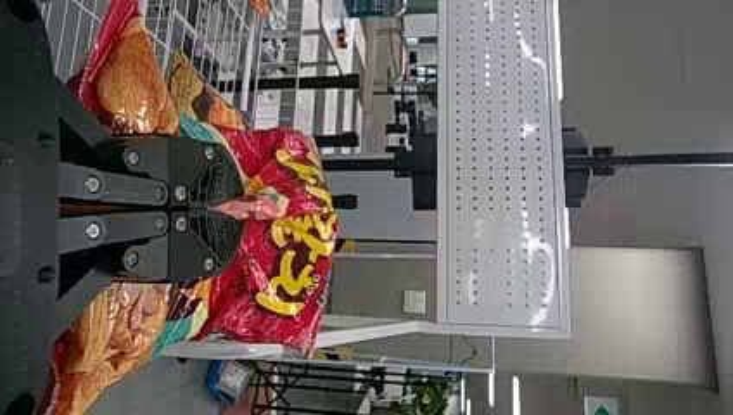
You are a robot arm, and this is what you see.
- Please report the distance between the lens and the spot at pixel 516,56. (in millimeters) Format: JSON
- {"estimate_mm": 620}
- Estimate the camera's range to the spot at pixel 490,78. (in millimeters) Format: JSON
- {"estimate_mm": 615}
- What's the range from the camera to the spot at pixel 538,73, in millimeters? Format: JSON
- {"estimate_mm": 611}
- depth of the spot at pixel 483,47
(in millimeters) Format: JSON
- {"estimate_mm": 627}
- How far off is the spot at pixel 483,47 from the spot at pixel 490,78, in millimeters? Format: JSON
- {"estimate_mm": 58}
